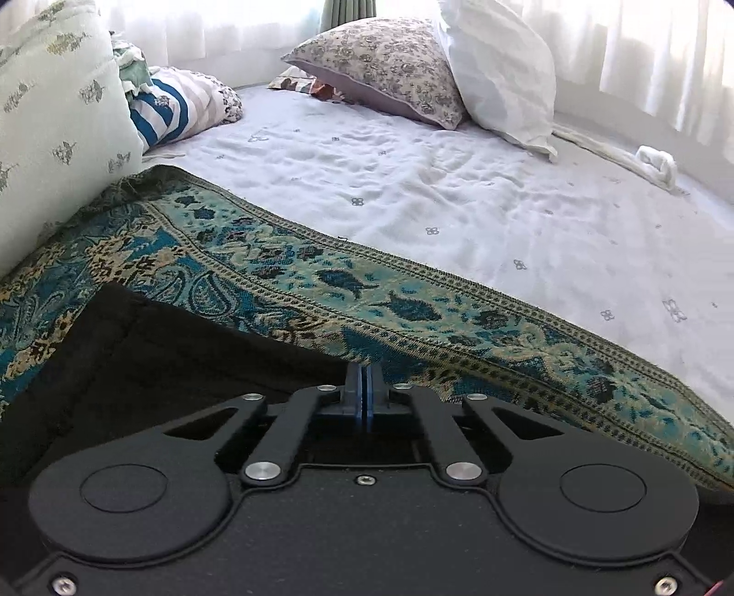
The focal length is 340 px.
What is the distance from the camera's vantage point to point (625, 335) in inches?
7.81

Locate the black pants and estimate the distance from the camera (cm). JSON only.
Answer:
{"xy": [175, 358], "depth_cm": 15.4}

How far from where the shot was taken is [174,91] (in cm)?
48.7

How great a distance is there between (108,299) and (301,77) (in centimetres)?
96.8

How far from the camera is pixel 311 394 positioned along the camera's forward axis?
9.9 cm

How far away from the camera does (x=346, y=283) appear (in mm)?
219

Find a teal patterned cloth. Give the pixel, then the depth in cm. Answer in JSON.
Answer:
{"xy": [413, 303], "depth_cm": 20.6}

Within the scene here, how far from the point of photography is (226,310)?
0.649 ft

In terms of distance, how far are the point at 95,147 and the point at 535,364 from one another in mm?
460

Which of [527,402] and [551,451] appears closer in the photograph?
[551,451]

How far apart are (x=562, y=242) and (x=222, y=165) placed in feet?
1.316

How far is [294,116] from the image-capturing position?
58.9cm

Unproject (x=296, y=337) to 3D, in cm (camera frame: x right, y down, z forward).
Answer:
(-3.7, 2.6, 18.4)

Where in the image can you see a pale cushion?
(51,129)

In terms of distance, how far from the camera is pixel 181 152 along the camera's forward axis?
45.8 cm

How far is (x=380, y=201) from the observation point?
0.316 metres

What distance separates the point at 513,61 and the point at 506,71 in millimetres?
30

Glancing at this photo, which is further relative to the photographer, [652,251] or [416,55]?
[416,55]

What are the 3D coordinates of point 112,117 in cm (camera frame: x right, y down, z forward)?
(-30.6, -20.9, 29.1)

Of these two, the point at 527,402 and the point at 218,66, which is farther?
the point at 218,66
